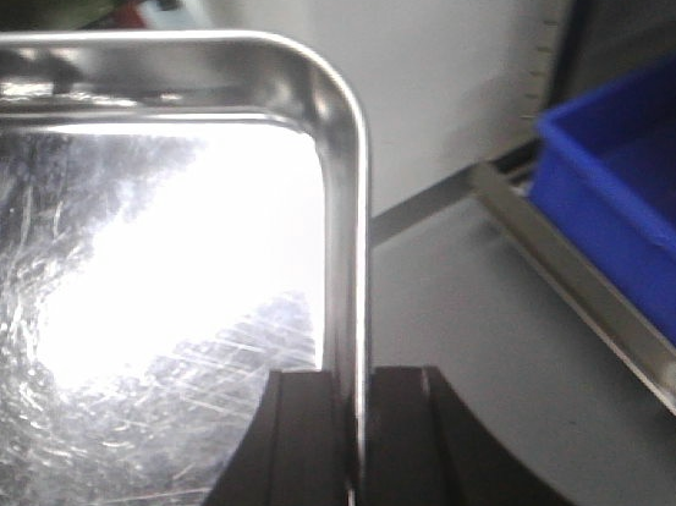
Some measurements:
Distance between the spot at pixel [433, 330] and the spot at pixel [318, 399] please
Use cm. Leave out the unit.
106.1
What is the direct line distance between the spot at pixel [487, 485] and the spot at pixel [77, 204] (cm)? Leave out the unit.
16.7
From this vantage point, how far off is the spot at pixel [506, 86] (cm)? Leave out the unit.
115.1
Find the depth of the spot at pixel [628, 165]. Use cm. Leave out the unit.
110.1
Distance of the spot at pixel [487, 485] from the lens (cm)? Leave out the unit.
7.6
